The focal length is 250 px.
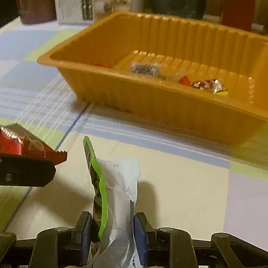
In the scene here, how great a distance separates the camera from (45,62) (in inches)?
10.35

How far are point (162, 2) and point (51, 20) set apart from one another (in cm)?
27.9

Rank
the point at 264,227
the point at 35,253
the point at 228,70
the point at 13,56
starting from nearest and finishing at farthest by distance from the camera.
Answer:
the point at 35,253 < the point at 264,227 < the point at 228,70 < the point at 13,56

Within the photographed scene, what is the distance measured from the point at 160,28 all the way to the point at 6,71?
26.3 centimetres

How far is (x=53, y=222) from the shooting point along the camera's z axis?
190mm

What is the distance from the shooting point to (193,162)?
237 mm

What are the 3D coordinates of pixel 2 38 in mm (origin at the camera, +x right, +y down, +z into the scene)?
(-307, -237, 520)

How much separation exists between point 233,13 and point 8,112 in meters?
0.45

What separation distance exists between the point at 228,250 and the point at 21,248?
2.80 inches

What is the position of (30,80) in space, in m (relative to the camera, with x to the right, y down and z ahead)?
(-0.156, -0.085, 0.360)

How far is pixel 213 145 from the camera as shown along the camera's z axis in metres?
0.25

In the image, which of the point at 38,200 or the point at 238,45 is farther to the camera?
the point at 238,45

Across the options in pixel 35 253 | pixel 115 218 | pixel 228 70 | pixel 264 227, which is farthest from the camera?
pixel 228 70

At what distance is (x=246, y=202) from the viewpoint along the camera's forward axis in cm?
20.2

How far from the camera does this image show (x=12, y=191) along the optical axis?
21.3 centimetres

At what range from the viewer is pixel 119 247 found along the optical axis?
0.377 ft

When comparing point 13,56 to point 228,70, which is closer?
point 228,70

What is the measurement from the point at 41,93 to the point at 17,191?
6.42 inches

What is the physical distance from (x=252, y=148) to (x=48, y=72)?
1.006ft

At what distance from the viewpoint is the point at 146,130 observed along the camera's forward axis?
0.27 metres

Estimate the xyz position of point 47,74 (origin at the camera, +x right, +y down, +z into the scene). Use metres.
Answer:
(-0.132, -0.094, 0.370)

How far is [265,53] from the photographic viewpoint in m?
0.32

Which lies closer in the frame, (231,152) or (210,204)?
(210,204)
